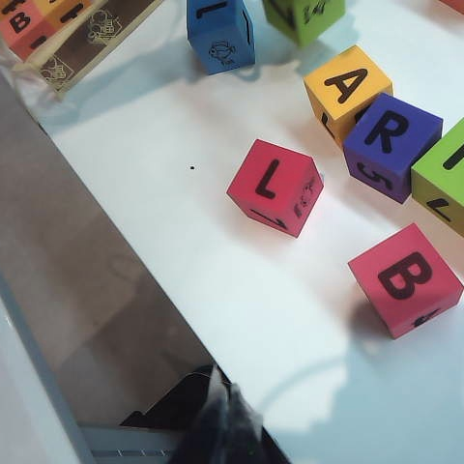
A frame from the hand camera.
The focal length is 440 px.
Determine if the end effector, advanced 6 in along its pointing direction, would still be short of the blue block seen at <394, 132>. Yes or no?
yes

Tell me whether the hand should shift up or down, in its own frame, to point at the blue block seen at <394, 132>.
down

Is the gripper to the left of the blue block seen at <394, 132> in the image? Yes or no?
yes

